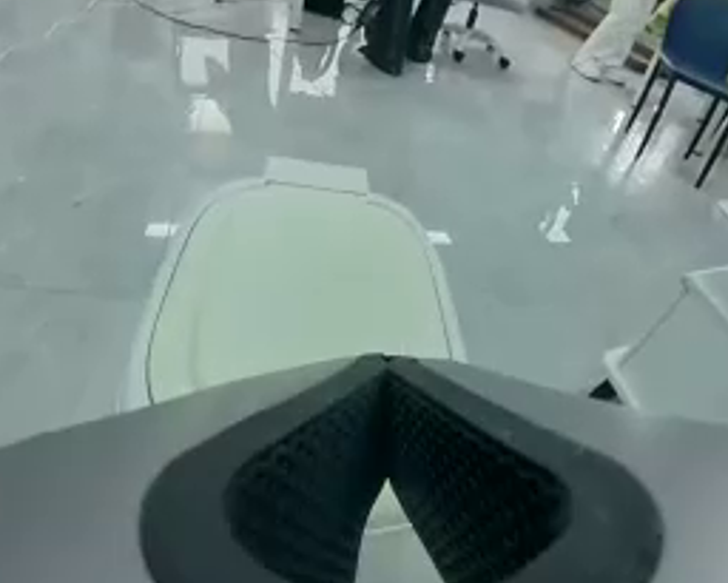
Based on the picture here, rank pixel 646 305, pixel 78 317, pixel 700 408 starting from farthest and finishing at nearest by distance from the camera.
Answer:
pixel 646 305, pixel 78 317, pixel 700 408

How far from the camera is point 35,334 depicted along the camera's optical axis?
63.3 centimetres

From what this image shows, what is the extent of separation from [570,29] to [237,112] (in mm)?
4090

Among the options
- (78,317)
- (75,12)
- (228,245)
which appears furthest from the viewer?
(75,12)

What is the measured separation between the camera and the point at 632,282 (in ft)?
3.452

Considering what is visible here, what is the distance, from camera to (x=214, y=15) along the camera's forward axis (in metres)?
1.819

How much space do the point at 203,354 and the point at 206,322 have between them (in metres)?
0.022

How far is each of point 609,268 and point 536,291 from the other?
287mm

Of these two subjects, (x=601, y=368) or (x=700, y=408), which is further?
(x=601, y=368)

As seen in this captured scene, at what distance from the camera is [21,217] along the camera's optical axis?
2.506 ft

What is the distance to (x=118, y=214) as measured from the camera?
83.8 cm

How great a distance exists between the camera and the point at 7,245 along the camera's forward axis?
0.712 meters

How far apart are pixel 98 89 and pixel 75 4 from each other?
110.6cm

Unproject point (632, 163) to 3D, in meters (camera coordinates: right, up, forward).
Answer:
(1.141, 0.479, 1.576)

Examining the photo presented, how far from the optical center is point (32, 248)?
72.6 centimetres

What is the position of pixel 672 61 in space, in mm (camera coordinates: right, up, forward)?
(1317, 877, 1374)

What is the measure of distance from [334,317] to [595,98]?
2.517m

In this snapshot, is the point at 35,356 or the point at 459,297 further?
the point at 459,297

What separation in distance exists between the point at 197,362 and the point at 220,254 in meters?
0.087

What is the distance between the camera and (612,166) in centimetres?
152.0

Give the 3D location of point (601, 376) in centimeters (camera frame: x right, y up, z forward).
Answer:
(47.1, -19.3, 83.5)

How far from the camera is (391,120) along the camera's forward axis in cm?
138.3
